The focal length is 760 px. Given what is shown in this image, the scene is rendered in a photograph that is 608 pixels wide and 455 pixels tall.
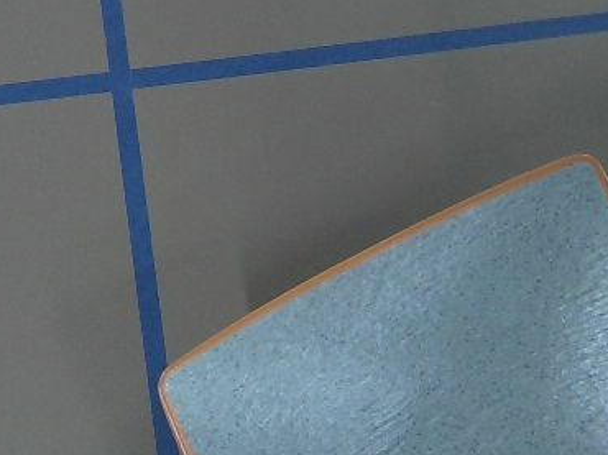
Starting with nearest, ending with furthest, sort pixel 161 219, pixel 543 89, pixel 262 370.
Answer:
pixel 262 370, pixel 161 219, pixel 543 89

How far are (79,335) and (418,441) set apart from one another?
16.3 cm

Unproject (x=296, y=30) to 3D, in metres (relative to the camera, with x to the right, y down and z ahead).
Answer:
(-0.004, -0.100, 0.382)

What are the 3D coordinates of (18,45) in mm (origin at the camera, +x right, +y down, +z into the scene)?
(-140, -90, 366)

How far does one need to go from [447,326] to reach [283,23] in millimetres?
170

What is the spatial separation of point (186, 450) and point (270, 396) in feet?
0.131

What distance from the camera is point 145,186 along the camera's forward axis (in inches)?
14.52

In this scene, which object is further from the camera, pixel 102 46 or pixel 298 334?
pixel 102 46

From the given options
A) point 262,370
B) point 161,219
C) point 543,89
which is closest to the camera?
point 262,370

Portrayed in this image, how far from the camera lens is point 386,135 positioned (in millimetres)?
384

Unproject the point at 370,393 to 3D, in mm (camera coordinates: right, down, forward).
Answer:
(28, 70, 325)

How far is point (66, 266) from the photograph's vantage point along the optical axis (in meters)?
0.362

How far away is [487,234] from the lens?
325mm

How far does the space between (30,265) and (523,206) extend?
8.94 inches

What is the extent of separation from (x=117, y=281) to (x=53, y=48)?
0.391 ft

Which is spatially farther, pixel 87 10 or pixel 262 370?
pixel 87 10

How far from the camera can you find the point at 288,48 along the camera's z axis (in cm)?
38.1

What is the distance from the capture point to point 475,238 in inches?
12.78

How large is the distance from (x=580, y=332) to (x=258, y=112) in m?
0.179

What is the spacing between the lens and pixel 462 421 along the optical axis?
0.327 meters

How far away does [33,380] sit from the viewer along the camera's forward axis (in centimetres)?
35.7

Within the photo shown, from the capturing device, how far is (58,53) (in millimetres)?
368

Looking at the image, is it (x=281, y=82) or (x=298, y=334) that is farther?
(x=281, y=82)
